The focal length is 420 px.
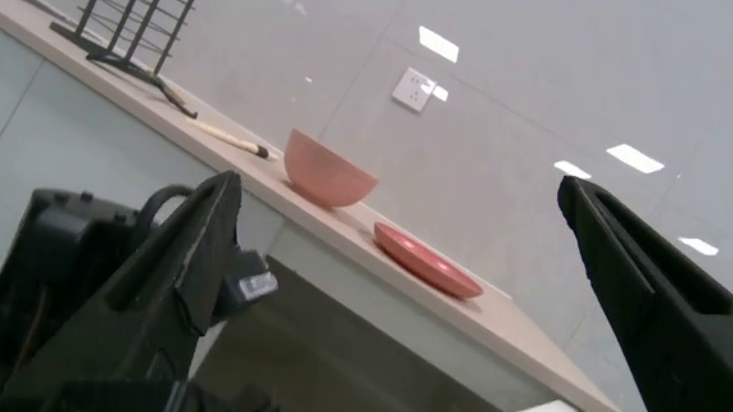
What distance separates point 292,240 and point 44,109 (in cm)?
36.7

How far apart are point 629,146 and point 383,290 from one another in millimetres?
826

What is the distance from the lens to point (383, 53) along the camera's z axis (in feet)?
3.498

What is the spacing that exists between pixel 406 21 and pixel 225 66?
0.495 meters

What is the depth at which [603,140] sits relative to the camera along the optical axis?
990 mm

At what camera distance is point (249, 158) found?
62.4cm

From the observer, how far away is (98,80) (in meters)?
0.509

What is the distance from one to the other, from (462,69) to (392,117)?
21.1cm

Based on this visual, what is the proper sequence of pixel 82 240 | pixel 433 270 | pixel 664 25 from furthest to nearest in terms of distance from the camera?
pixel 664 25 > pixel 433 270 > pixel 82 240

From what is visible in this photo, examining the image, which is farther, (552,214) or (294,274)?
(552,214)

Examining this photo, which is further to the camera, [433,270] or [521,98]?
[521,98]

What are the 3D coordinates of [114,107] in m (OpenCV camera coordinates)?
(-0.310, -0.122, 0.516)

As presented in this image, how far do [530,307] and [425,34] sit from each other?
0.722 metres

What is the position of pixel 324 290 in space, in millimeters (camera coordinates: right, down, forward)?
(-50, 98, 490)

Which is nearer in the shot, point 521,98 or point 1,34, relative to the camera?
point 1,34

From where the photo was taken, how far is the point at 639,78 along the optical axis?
3.211 ft

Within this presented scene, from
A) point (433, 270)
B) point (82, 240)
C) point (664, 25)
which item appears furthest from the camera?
point (664, 25)

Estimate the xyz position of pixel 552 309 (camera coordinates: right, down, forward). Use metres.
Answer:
(0.444, 0.248, 1.005)

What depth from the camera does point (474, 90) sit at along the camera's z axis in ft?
3.391

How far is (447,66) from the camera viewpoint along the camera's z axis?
1.043 metres

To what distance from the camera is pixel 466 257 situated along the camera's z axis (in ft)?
3.385

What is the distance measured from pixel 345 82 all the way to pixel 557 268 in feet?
2.289

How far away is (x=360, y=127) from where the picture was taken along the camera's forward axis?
107.3cm
